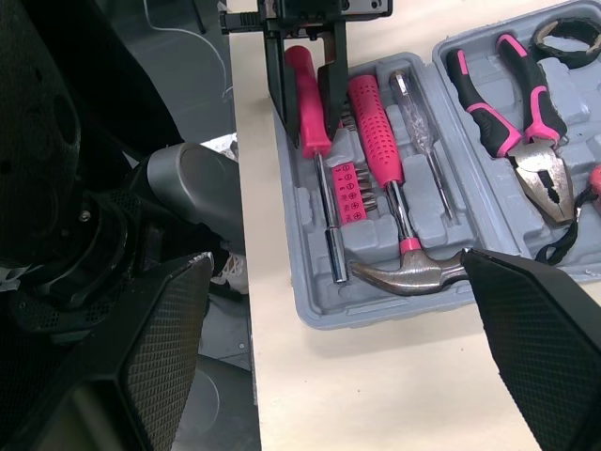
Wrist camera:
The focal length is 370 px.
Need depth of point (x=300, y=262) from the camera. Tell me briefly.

About 9 inches.

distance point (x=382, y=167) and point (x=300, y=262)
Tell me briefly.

~3 inches

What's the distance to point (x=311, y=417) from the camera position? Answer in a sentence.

The camera is 8 inches from point (x=311, y=417).

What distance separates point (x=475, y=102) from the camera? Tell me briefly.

About 10 inches.

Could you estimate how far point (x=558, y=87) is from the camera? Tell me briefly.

Close to 9 inches.

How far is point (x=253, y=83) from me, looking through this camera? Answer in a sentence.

It's roughly 13 inches from the lens.

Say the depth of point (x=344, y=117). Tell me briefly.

About 11 inches from the camera.

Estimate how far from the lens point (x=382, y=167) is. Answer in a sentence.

Point (x=382, y=167) sits about 10 inches away.

